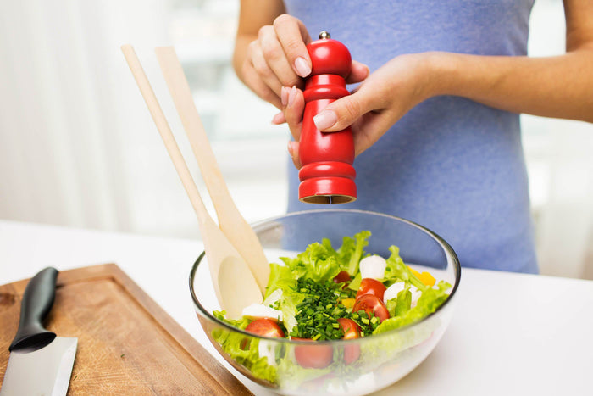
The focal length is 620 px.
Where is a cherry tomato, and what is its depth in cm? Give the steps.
Position in the image: (349, 336)
Edge pixels: (348, 319), (352, 361)
Size in pixels = sqrt((352 - 348)**2 + (361 - 319)**2) = 42 px
Real size ~ 3.4 cm
Distance = focal length * real size / size in pixels = 620 * 3.4 / 42 = 50.2 cm
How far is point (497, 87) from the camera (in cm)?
67.1
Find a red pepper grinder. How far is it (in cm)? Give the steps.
Position in the image: (318, 145)
Edge pixels: (325, 31), (325, 203)
Size in pixels = 203 - 31 = 172 px
Real size ~ 14.8 cm
Distance = focal length * real size / size in pixels = 620 * 14.8 / 172 = 53.3 cm
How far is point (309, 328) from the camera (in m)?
0.510
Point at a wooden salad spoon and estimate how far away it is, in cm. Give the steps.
Position in the image: (215, 242)
Edge pixels: (126, 44), (241, 314)
Size in pixels = sqrt((241 - 126)**2 + (314 - 44)**2) = 293 px
Real size ~ 27.9 cm
Distance = focal length * real size / size in pixels = 620 * 27.9 / 293 = 59.0 cm
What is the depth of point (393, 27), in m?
0.735
